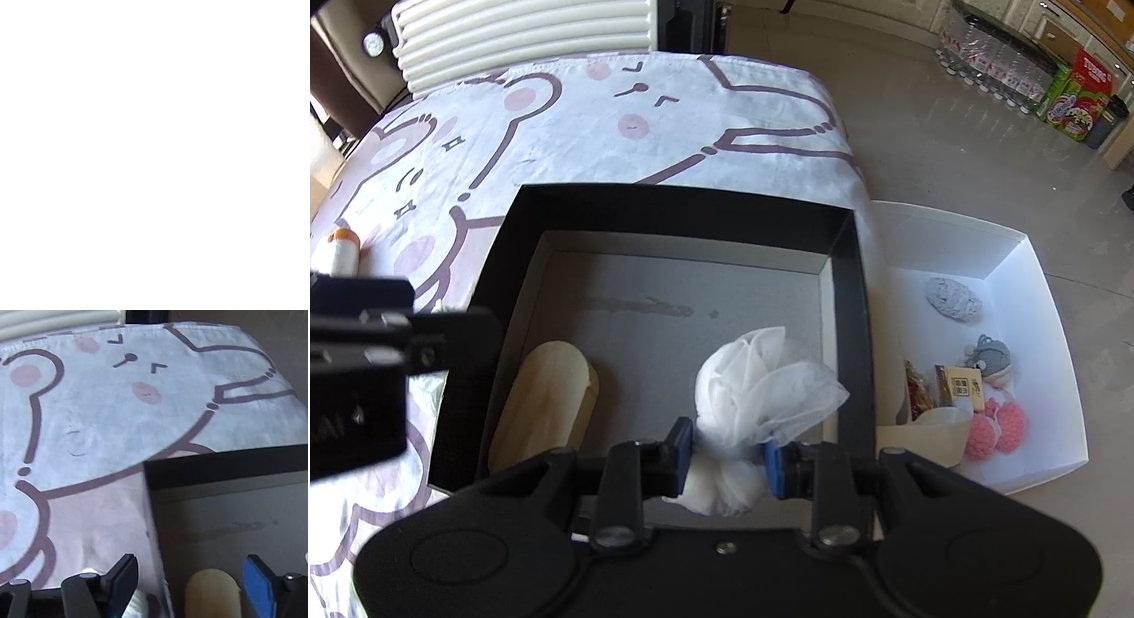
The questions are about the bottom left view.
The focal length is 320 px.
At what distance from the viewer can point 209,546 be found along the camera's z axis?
276mm

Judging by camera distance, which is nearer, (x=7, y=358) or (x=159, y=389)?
(x=159, y=389)

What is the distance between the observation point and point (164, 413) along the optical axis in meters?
0.373

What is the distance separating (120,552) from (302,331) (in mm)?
917

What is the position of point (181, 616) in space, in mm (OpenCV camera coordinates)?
(19, 118, 229)

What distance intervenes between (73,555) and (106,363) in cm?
27.0

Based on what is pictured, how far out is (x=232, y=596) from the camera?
0.228 meters

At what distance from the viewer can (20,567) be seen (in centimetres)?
26.2

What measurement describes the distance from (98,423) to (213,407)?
13.9cm

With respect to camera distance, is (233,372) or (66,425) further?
(233,372)

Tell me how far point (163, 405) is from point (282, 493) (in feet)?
0.563

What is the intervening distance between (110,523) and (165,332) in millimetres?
317

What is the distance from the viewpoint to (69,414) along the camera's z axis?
369 mm

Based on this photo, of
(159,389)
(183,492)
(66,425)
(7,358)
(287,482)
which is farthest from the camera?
(7,358)

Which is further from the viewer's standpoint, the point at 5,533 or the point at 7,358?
the point at 7,358

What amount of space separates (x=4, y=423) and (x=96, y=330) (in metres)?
0.202

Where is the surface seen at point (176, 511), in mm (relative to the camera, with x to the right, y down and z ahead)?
(21, 43, 294)

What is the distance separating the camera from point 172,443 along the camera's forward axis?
345 mm

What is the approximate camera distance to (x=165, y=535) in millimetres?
280

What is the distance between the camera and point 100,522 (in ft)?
0.952

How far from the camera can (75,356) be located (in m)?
0.433

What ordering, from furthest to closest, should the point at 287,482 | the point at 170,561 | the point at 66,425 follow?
1. the point at 66,425
2. the point at 287,482
3. the point at 170,561

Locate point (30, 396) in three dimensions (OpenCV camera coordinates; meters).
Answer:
(-0.162, -0.090, 0.390)
